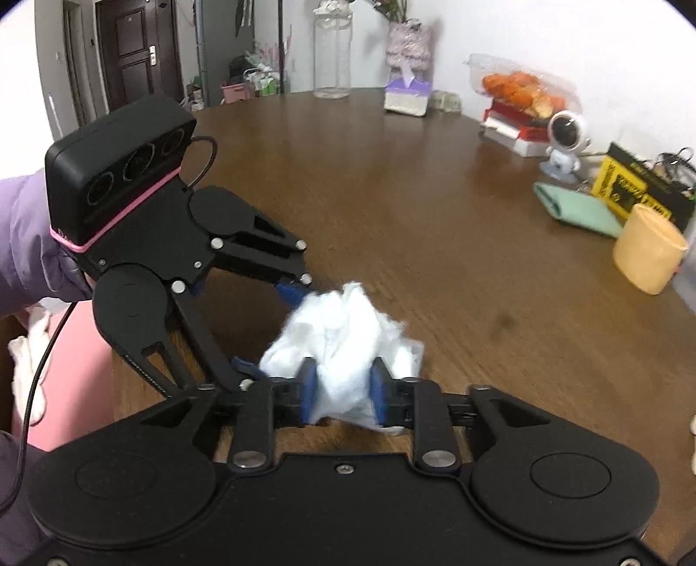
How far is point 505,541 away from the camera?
0.105 feet

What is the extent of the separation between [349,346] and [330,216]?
0.712ft

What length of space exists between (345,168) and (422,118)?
0.37 meters

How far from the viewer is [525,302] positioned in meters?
0.25

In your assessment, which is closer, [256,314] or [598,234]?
[256,314]

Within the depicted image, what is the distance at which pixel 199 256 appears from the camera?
171 mm

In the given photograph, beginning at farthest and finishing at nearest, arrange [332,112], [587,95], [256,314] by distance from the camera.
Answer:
[332,112], [587,95], [256,314]

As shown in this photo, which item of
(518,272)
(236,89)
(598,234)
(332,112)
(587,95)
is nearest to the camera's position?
(518,272)

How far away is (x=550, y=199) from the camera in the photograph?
0.38m

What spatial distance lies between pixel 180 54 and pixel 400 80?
3515 mm

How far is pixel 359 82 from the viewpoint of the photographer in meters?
1.12

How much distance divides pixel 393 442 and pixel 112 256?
186 millimetres

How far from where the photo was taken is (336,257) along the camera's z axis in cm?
28.9

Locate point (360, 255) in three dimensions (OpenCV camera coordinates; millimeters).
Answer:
(16, -29, 291)

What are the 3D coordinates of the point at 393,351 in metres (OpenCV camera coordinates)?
(0.024, 0.031, 0.155)

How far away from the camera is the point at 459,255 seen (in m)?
0.29

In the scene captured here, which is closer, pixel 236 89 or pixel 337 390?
pixel 337 390

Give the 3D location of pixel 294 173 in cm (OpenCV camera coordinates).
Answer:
(-6.5, -15.2, 41.1)

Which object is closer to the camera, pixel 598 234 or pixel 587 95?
pixel 598 234

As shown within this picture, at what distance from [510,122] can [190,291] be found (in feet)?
2.13

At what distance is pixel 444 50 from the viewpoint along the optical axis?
2.288 feet

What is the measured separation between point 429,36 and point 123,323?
0.98 metres

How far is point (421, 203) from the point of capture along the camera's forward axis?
0.36 metres
